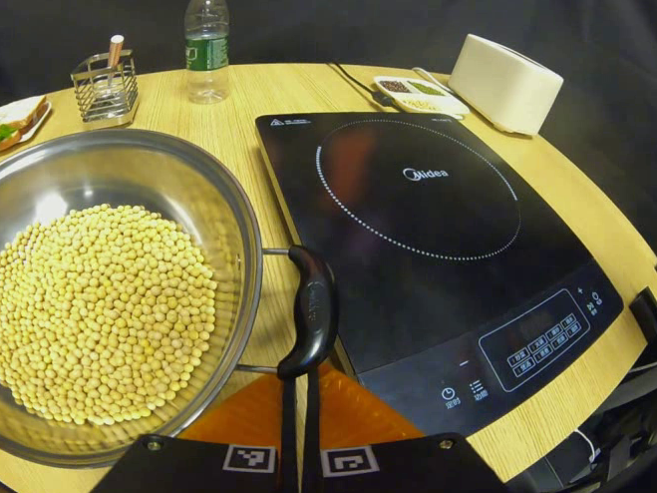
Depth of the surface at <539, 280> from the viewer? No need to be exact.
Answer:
20 centimetres
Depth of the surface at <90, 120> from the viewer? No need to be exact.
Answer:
29 centimetres
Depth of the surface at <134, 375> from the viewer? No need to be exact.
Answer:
15 centimetres
